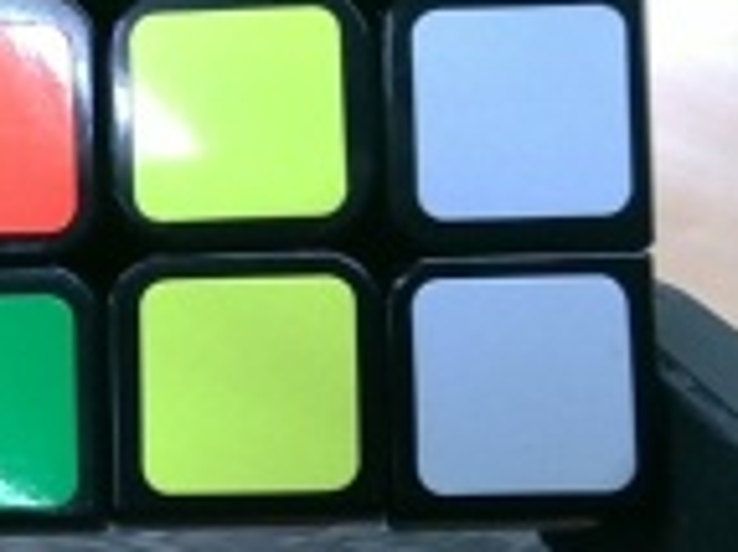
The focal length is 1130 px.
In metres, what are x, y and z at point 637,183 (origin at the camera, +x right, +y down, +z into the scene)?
(0.018, -0.007, 0.085)

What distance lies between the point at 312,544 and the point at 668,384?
0.494 ft

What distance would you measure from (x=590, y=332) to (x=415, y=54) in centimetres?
2.3

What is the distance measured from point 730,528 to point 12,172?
5.4 centimetres

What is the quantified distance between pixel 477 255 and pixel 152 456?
0.089ft

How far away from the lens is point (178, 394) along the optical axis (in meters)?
0.08

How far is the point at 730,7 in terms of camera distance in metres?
0.48

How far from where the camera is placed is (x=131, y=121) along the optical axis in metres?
0.08

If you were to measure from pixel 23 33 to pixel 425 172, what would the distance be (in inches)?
1.20

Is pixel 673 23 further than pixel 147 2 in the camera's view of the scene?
Yes

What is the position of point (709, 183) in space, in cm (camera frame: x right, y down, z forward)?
(10.2, -2.9, 37.8)

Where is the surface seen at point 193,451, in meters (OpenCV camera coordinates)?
(-0.013, 0.013, 0.080)

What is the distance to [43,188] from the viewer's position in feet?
0.26

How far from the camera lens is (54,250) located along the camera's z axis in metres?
0.08

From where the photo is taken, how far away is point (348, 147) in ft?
0.27

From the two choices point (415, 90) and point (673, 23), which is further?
point (673, 23)

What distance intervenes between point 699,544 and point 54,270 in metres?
0.05

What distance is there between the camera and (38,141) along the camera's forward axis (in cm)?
7.8

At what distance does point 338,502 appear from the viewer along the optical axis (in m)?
0.08

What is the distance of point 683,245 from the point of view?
35.0 centimetres
